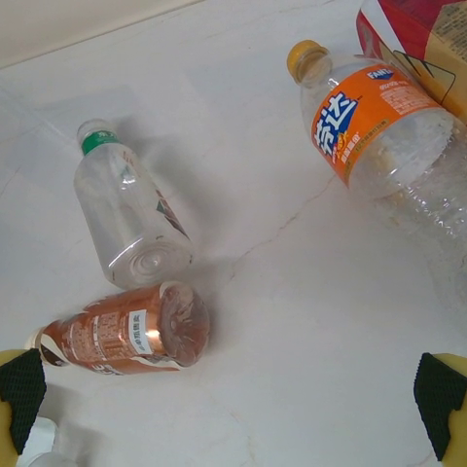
Operator: Sideways bump of the brown bottle at (153, 328) with the gripper: leading edge is right or left, camera view?
Robot: Left
Operator: If the brown bottle at (153, 328) were pushed a little toward the left edge of the frame, would it get farther from the centre?
Robot: Yes
